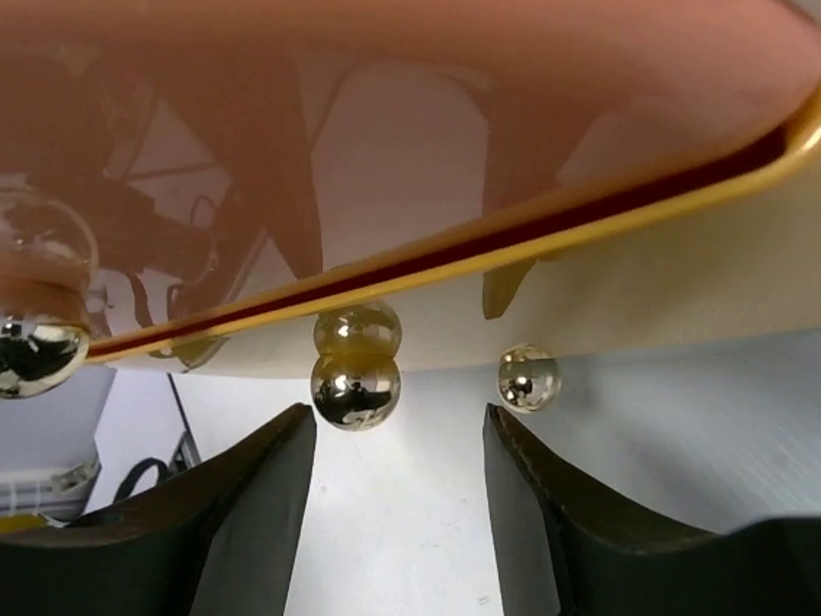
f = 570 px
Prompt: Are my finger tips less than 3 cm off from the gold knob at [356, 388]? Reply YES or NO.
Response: YES

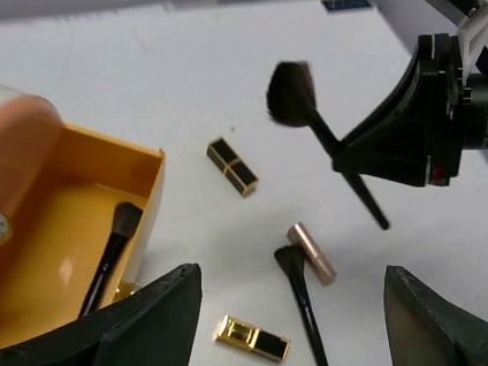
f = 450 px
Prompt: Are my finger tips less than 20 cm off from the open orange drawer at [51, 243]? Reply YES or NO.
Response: NO

